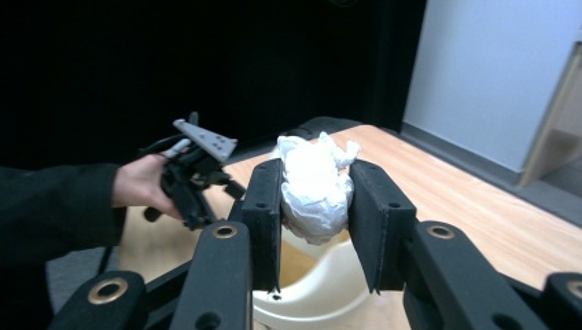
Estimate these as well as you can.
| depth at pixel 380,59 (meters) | 1.57 |
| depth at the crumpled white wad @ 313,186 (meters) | 0.09 |
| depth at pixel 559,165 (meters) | 1.51 |
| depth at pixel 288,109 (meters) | 1.49 |
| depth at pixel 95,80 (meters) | 1.01 |
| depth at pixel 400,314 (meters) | 0.34 |
